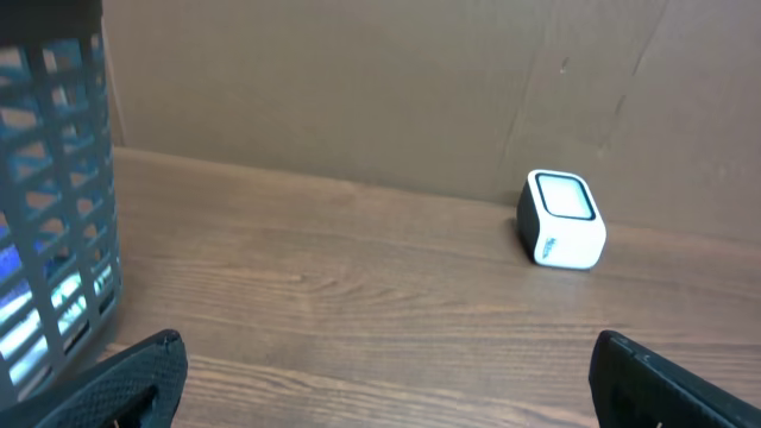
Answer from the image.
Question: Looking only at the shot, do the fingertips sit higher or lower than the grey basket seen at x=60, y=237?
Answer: lower

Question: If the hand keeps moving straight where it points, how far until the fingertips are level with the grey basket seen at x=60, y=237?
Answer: 12.5 centimeters

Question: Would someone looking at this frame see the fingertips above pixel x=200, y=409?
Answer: yes

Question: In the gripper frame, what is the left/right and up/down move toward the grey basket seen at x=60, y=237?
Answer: 19.0 centimeters left, then 3.9 centimeters down

